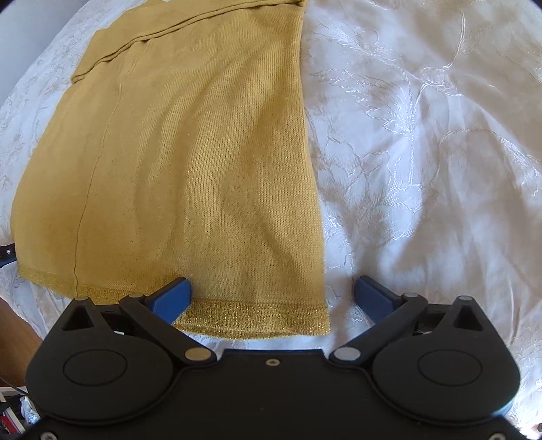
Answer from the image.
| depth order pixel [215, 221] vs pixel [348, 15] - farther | Pixel [348, 15] |
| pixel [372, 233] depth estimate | 12.5 cm |
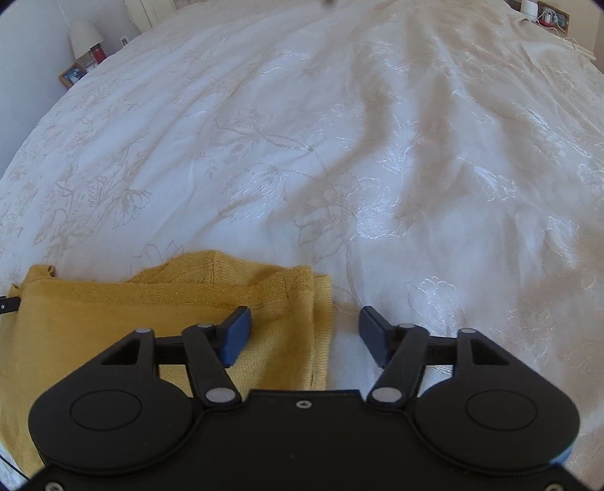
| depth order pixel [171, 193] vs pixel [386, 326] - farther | Pixel [171, 193] |
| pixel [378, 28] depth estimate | 40.6 cm |
